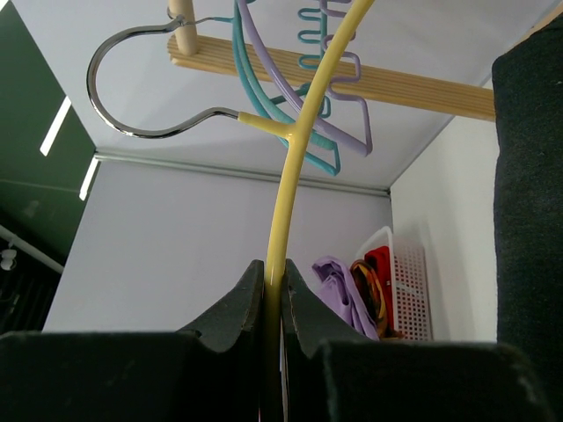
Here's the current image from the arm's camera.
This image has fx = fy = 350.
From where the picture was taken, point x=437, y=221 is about 806 mm away.
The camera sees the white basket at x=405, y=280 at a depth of 782 mm.
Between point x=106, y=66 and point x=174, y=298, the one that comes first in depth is point x=106, y=66.
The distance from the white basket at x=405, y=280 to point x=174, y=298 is 599 mm.
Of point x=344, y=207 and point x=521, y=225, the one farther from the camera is point x=344, y=207.
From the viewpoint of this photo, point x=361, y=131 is 906 mm away.
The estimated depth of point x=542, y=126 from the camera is 147 mm.
